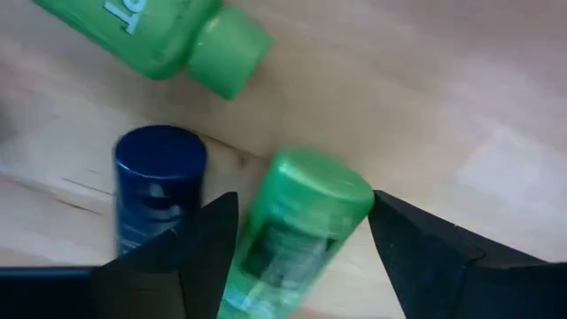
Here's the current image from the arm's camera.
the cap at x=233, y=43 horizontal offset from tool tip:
2.3 cm left
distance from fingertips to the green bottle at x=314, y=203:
2.2 cm
